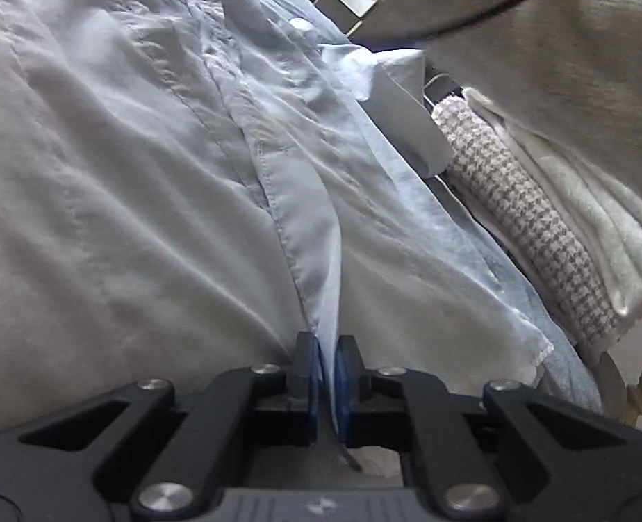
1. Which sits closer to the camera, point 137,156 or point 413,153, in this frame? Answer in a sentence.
Point 137,156 is closest.
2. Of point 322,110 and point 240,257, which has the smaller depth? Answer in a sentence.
Point 240,257 is nearer the lens.
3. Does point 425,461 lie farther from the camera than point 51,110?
no
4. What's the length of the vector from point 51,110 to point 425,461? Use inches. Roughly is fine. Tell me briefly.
Roughly 5 inches in a straight line.
